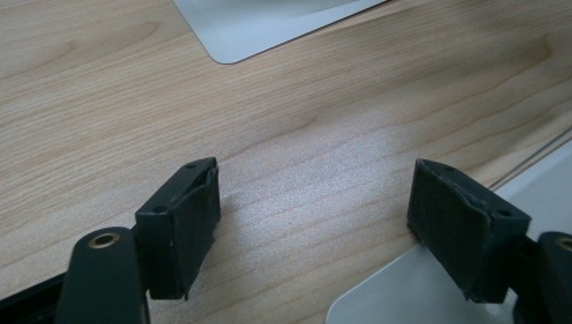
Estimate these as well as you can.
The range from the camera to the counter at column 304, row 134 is 4.8 in.
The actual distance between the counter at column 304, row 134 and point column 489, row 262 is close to 3.0 in.
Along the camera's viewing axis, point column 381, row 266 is 3.8 in out.
